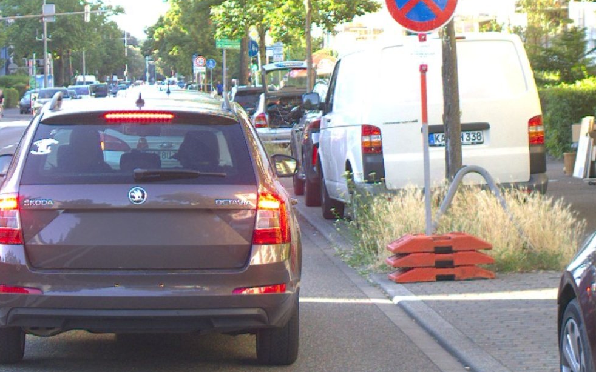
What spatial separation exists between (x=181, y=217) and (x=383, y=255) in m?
7.73

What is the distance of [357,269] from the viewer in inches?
701

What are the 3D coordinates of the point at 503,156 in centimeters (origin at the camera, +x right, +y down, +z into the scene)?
(196, -28, 1998)

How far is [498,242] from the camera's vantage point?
16797 millimetres

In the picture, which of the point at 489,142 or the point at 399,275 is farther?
the point at 489,142

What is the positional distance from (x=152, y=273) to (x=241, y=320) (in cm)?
50

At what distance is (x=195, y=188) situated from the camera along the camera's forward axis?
10.3 meters

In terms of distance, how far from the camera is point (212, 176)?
10.3 metres

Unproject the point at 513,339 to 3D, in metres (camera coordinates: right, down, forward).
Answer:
(1.30, 0.92, 12.73)

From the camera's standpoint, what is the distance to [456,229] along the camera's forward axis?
16.9m

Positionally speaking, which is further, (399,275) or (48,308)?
(399,275)

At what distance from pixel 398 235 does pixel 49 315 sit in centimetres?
771

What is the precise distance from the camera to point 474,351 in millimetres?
12125

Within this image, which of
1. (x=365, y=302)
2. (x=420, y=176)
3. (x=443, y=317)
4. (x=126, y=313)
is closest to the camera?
(x=126, y=313)

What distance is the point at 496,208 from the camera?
17196 millimetres

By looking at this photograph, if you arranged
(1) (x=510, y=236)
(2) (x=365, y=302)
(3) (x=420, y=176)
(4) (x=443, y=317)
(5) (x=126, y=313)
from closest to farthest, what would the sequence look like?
(5) (x=126, y=313), (4) (x=443, y=317), (2) (x=365, y=302), (1) (x=510, y=236), (3) (x=420, y=176)

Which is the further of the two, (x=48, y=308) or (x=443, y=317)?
(x=443, y=317)

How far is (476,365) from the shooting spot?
11.7m

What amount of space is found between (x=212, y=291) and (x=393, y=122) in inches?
389

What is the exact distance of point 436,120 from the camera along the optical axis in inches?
784

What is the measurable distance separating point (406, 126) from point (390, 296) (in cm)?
457

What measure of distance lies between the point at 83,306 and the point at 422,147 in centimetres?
1007

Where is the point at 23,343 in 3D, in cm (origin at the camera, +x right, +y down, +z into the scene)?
(-143, 82, 1084)
